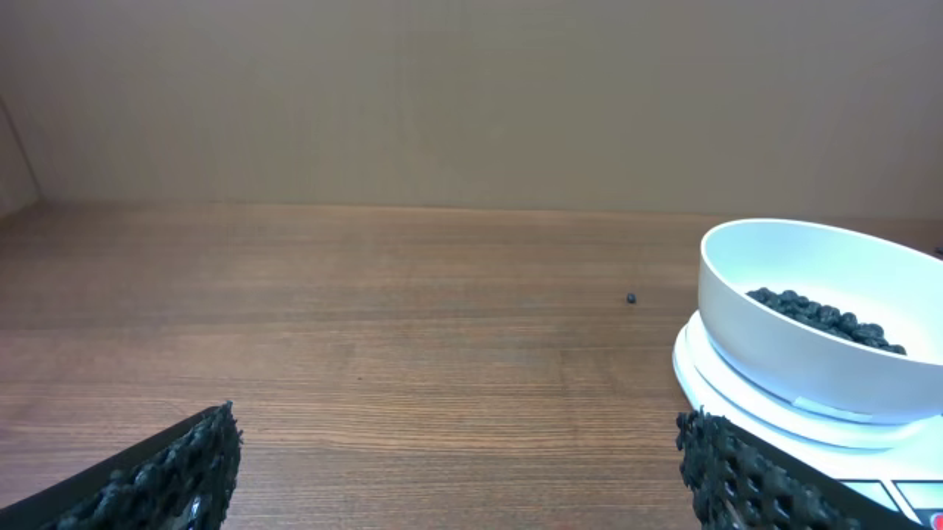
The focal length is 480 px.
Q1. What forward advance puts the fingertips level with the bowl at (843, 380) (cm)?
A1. 12.1 centimeters.

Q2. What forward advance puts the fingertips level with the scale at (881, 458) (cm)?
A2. 12.4 centimeters.

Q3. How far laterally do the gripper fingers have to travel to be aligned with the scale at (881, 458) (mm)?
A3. 233 millimeters to the right.

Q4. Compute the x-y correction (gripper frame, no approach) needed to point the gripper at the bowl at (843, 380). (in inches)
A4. 7.5 inches to the right; 3.4 inches down.

